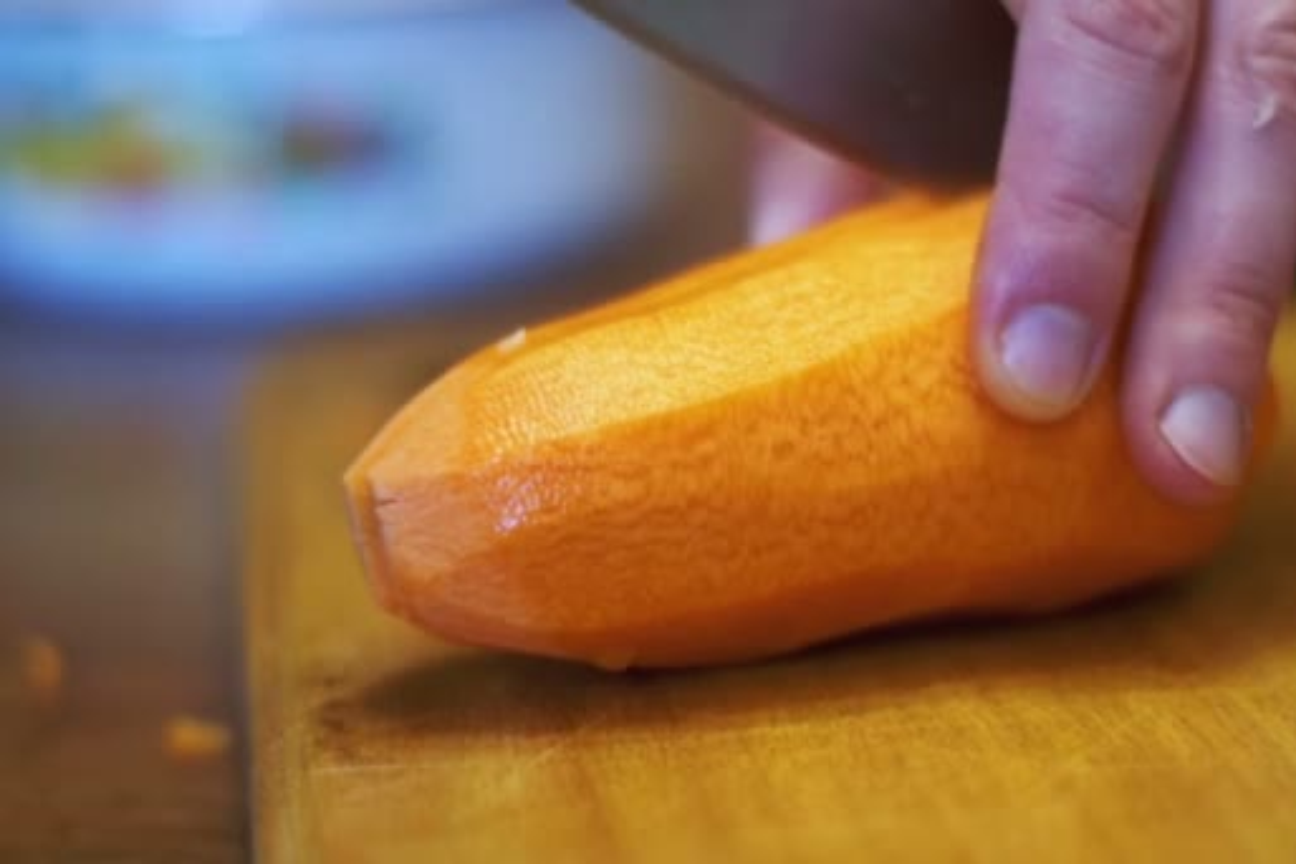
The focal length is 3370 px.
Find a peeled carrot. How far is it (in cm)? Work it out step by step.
Location: (756, 471)
Endpoints: (354, 501), (1272, 425)
Span in pixels = sqrt((1272 - 354)^2 + (501 - 425)^2) = 921 px
True span ≈ 10.2 cm
Distance = focal length * true span / span in pixels = 3370 * 10.2 / 921 = 37.3 cm
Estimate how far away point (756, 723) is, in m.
0.368
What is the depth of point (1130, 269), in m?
0.381
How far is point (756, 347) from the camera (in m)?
0.375
